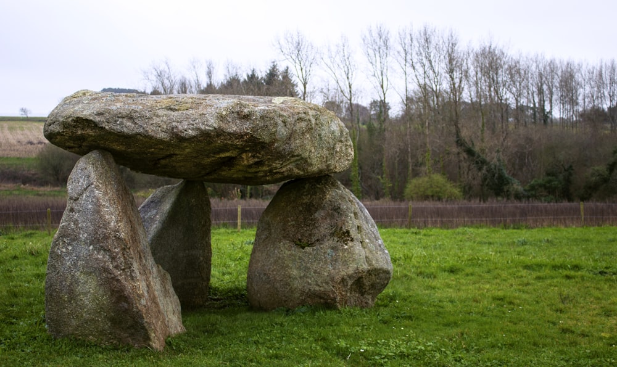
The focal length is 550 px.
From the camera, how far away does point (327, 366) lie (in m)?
6.08

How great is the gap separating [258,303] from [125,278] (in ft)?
9.46

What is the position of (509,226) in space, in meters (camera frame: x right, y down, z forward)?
(7.64, 1.62, 20.83)

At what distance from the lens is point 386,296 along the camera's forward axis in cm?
959

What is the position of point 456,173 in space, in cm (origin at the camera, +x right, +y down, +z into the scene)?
(1050, -70, 3884)

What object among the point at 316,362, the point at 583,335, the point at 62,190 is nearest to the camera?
the point at 316,362

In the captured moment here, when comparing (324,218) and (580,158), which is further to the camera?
(580,158)

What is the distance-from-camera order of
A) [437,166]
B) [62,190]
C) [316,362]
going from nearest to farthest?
[316,362] < [62,190] < [437,166]

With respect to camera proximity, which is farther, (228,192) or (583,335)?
(228,192)

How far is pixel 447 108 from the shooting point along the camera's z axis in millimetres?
42375

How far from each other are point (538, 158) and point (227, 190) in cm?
2302

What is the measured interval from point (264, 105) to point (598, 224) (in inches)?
717

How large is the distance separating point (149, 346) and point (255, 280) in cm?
256

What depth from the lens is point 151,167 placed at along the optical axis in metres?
7.86

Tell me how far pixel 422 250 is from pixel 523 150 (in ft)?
98.1

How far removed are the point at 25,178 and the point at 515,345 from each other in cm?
3596

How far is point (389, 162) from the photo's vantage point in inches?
1719

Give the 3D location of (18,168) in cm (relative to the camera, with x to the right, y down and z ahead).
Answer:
(-1948, -100, 3691)

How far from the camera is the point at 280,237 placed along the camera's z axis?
8.59 metres

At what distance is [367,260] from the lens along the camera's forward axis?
8.41 metres

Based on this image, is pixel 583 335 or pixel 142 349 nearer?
pixel 142 349

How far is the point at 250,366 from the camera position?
6.03m

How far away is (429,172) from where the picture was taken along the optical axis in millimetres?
36469
